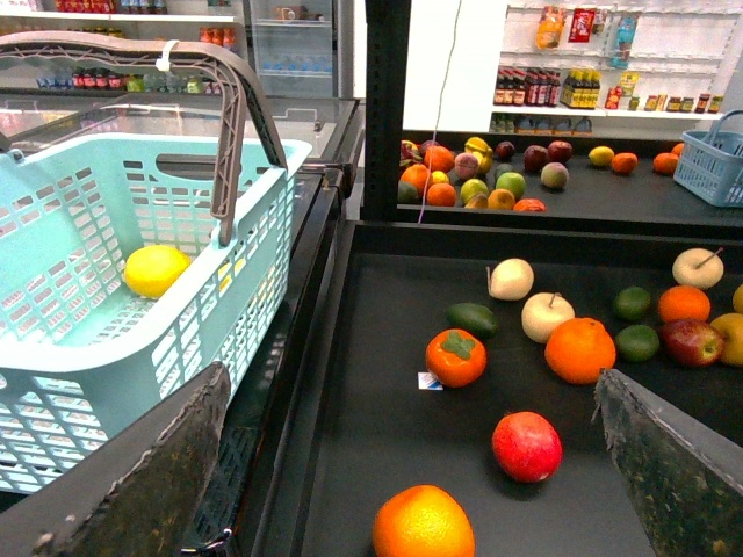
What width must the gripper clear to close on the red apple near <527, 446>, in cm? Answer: 7.7
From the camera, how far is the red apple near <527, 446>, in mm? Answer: 524
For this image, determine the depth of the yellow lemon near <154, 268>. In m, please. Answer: 0.529
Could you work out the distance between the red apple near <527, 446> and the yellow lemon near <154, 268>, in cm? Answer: 47.2
